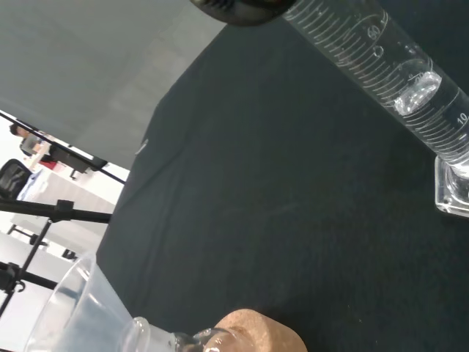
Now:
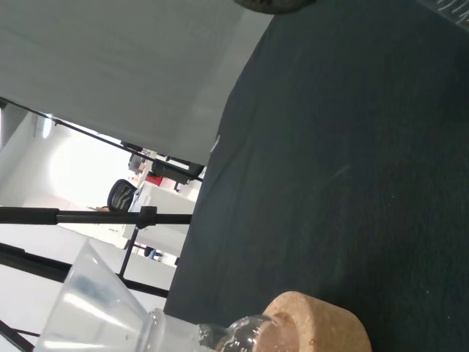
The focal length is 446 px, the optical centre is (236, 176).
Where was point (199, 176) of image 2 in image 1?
[104, 169]
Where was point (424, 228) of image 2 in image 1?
[360, 270]
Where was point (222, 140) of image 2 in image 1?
[150, 146]
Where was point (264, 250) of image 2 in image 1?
[202, 264]
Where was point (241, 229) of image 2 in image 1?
[175, 240]
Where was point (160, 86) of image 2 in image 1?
[89, 78]
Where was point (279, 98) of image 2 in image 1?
[223, 122]
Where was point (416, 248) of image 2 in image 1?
[352, 285]
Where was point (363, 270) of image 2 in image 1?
[304, 296]
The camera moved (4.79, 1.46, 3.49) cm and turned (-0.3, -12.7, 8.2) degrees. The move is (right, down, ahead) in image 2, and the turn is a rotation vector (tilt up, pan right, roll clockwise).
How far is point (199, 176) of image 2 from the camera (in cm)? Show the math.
Match in image 1: (104, 169)
Lens distortion: small
Without the rotation = (104, 169) rotated by (0.3, 12.7, -8.2) degrees = (206, 178)
Disparity in x = 206 - 199 = 7 px, too small to triangulate
Estimated depth ≈ 369.6 cm
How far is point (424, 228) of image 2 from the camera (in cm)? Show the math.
Match in image 1: (360, 270)
Lens distortion: small
Without the rotation = (360, 270) rotated by (0.3, 12.7, -8.2) degrees = (489, 249)
Disparity in x = 489 - 424 = 65 px
Pixels from centre = 489 - 236 = 253 px
Depth = (focal length · move right - pixels from centre · move ahead) / disparity = (446 · 4.79 - 253 · 3.49) / 65 = (2136.34 - 882.97) / 65 = 1253.37 / 65 = 19.3 cm
